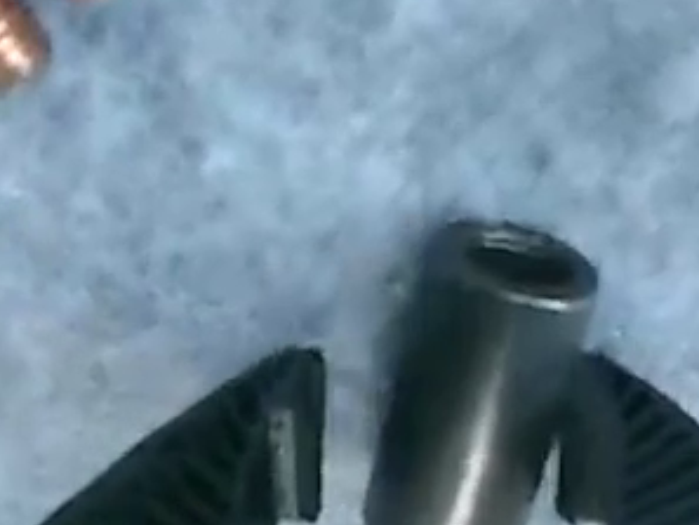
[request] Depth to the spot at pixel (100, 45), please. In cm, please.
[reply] 10.4 centimetres
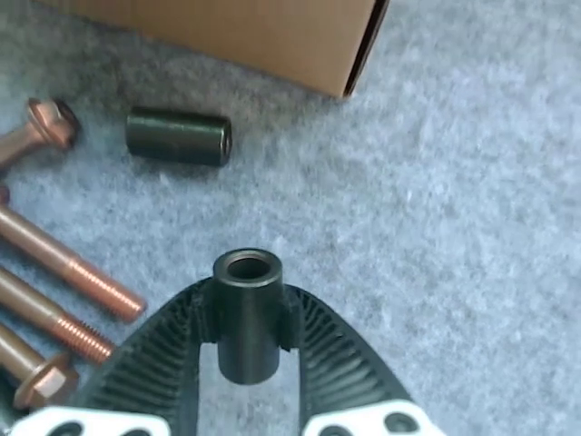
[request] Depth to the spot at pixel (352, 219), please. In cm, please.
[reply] 15.2 centimetres
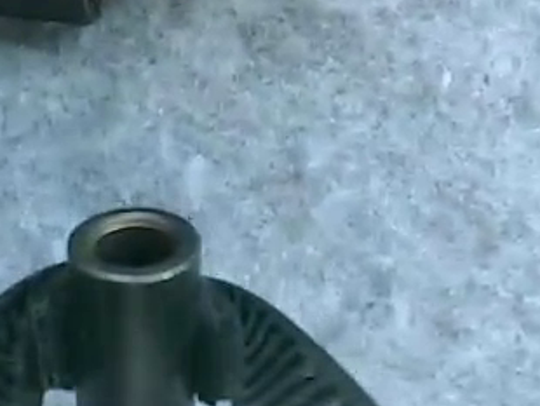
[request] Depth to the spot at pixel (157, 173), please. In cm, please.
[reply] 14.9 centimetres
